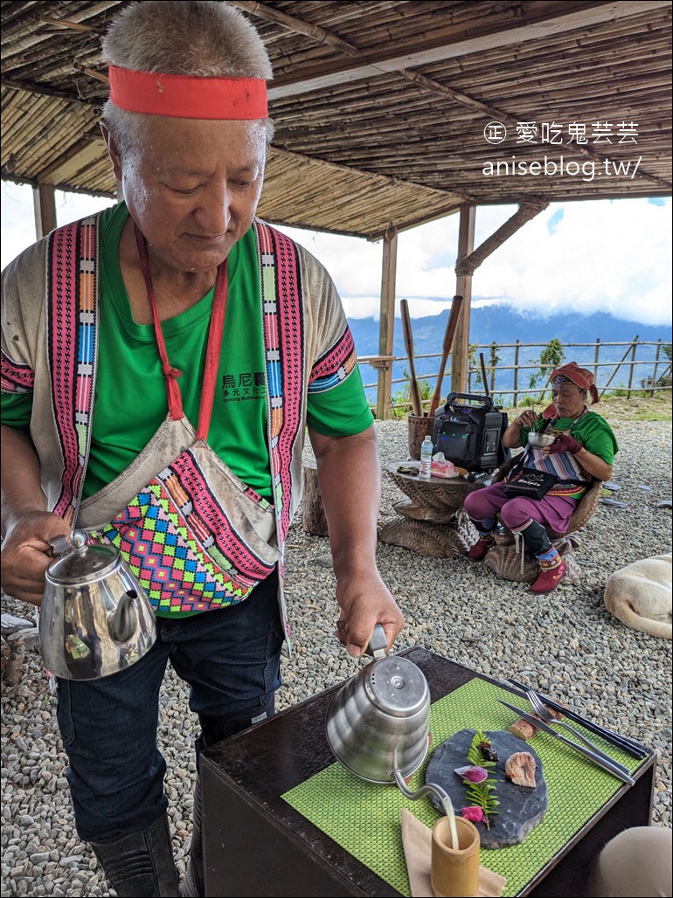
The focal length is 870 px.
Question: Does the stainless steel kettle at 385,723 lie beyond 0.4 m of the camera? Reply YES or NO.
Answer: YES

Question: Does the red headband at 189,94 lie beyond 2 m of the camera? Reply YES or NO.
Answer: NO

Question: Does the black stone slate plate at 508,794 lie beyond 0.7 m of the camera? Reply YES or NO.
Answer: YES

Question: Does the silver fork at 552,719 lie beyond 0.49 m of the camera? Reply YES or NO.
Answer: YES

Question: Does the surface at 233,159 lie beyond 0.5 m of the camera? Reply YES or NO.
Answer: YES

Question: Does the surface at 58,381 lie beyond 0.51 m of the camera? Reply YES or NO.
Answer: YES

